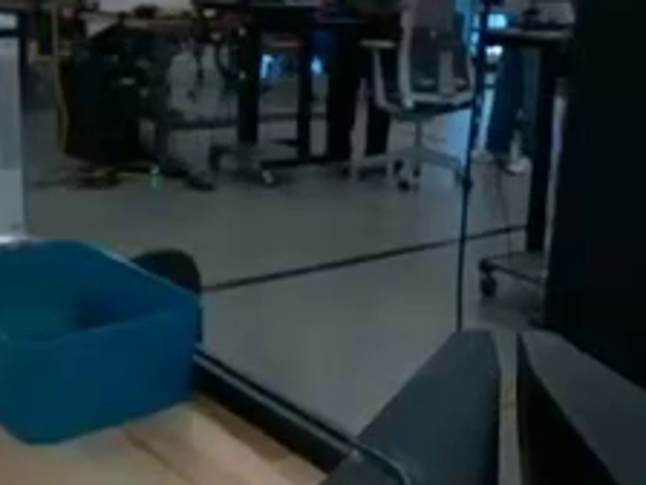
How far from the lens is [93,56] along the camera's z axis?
4880mm

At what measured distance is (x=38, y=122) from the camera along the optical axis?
17.225ft

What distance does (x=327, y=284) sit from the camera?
11.343 feet

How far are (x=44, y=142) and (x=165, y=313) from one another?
4.803 meters

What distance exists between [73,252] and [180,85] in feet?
15.947

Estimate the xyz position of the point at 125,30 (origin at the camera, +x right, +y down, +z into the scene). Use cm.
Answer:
(-101.3, -110.5, 493.8)

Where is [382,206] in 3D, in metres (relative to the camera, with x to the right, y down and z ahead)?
(0.296, -0.176, 4.519)

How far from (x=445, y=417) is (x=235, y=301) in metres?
3.198

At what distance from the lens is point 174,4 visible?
505.7 cm

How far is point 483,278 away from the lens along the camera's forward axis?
3.434 metres

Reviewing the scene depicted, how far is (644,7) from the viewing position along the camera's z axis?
1456mm

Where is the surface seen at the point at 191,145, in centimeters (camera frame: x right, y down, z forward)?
(-71.4, -54.1, 528.2)

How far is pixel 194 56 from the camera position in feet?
17.380

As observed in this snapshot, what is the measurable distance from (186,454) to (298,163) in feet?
14.718

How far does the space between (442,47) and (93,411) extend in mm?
4309

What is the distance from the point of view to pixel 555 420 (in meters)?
0.085

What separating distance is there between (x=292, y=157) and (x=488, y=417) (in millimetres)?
4981

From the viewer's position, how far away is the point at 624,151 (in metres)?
1.518
